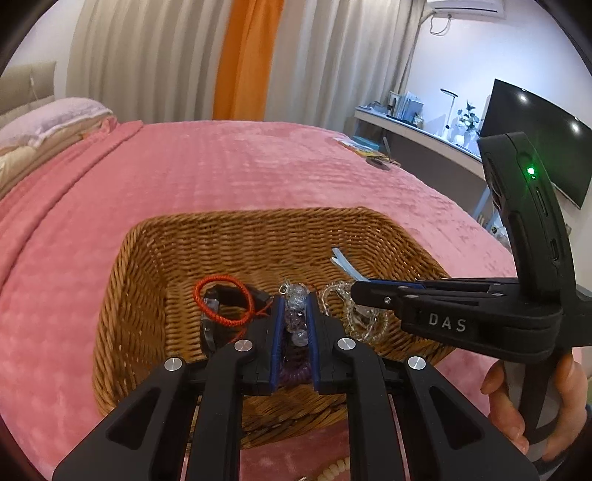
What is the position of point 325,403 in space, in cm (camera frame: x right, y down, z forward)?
(1.5, 7.8, 9.3)

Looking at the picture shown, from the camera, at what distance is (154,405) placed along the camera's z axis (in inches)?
1.83

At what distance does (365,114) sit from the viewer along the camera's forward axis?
171.0cm

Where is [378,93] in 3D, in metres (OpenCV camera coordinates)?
(0.811, -1.490, 1.762)

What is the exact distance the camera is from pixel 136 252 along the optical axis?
155 mm

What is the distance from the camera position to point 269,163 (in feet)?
1.753

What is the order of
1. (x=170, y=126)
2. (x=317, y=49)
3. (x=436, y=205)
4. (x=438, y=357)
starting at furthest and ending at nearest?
(x=317, y=49) → (x=170, y=126) → (x=436, y=205) → (x=438, y=357)

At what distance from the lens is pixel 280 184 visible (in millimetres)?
433

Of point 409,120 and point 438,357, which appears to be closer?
point 438,357

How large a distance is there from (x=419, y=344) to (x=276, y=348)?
14.6 centimetres

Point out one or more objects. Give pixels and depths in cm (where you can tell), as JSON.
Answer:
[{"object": "wicker basket", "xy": [258, 218], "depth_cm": 22.1}, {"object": "pink blanket", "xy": [221, 166], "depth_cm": 47.3}, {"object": "cream coil hair tie", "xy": [335, 471]}, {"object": "clear bead bracelet", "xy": [293, 293]}]

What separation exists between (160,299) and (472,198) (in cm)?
167.6

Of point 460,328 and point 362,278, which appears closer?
point 460,328

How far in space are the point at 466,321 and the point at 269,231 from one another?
19.3cm

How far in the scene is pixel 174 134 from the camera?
2.359ft

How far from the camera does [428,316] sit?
0.083m

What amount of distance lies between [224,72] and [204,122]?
753 mm

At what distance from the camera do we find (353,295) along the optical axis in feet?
0.565
